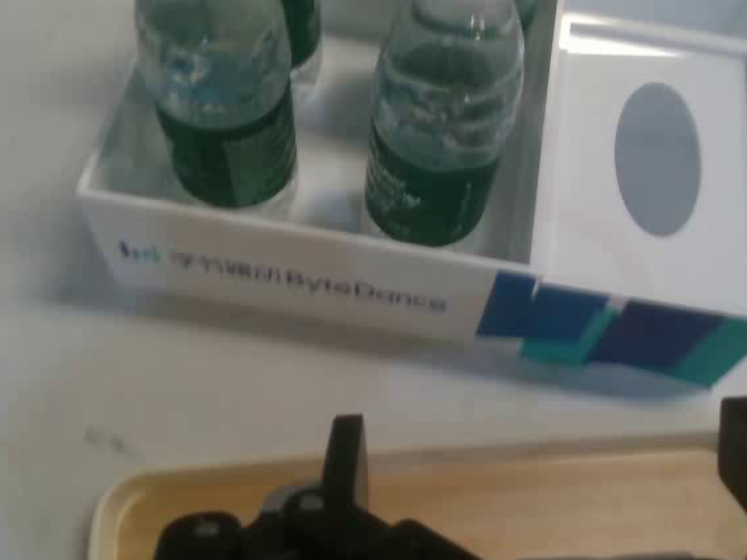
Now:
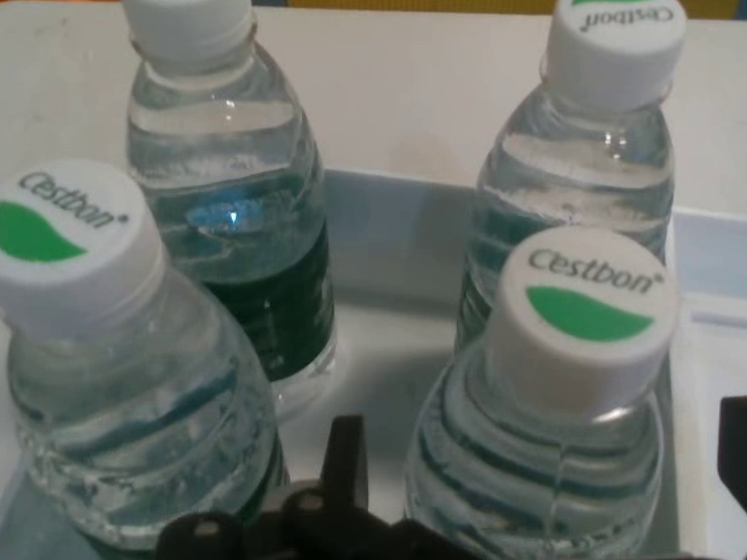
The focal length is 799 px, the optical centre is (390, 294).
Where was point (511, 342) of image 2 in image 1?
out of view
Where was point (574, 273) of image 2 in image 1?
out of view
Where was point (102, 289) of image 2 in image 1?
out of view
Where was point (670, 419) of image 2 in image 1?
[546, 92]
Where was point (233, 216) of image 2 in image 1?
out of view
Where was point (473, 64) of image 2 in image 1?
out of view
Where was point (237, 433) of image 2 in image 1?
[270, 55]
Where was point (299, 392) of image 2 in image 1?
[293, 91]
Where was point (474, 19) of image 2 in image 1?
out of view
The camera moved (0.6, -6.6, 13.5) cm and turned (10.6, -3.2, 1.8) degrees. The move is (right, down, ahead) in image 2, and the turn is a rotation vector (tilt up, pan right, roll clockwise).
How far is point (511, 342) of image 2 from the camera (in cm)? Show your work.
Same point in image 1: out of view, so can't triangulate
Depth by eye ≈ 14.0 cm
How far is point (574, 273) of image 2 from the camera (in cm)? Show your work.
Same point in image 1: out of view, so can't triangulate
Depth by eye ≈ 14.1 cm
